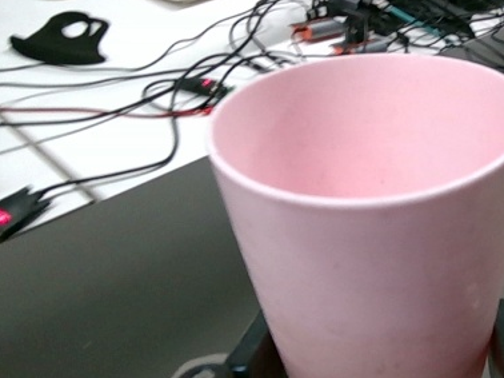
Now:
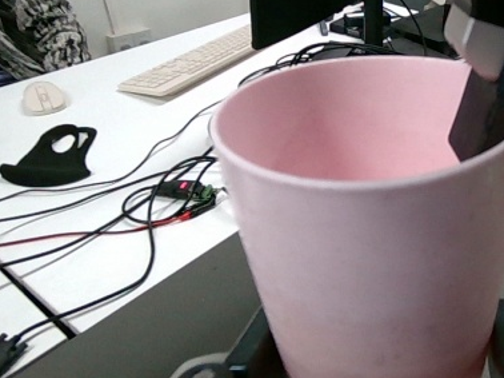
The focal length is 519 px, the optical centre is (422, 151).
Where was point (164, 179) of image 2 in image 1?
[185, 75]
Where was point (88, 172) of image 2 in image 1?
[103, 59]
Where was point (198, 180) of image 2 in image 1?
[221, 81]
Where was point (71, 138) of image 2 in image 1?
[82, 25]
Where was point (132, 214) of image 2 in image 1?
[153, 101]
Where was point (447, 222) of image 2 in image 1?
moved
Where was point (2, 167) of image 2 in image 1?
[11, 39]
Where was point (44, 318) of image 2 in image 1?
[67, 180]
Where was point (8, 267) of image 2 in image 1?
[24, 130]
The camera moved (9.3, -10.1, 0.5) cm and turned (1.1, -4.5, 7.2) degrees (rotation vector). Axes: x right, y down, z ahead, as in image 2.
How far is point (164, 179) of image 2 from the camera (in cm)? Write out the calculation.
In image 1: (185, 75)
Lens distortion: small
Corrected for the turn = (185, 75) rotated by (-1.1, 4.5, -7.2) degrees = (226, 114)
Shift in y = 114 − 179 = -65 px
Pixels from centre = 114 − 151 = -37 px
Depth = (focal length × move down − pixels from centre × move ahead) / shift = (519 × (-10.1) − (-37) × 0.5) / (-65) = (-5241.9 − (-18.5)) / (-65) = -5223.4 / (-65) = 80.4 cm
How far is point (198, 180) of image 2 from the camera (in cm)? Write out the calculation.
In image 1: (221, 81)
Lens distortion: small
Corrected for the turn = (221, 81) rotated by (-1.1, 4.5, -7.2) degrees = (261, 115)
Shift in y = 115 − 180 = -65 px
Pixels from centre = 115 − 151 = -36 px
Depth = (focal length × move down − pixels from centre × move ahead) / shift = (519 × (-10.1) − (-36) × 0.5) / (-65) = (-5241.9 − (-18)) / (-65) = -5223.9 / (-65) = 80.4 cm
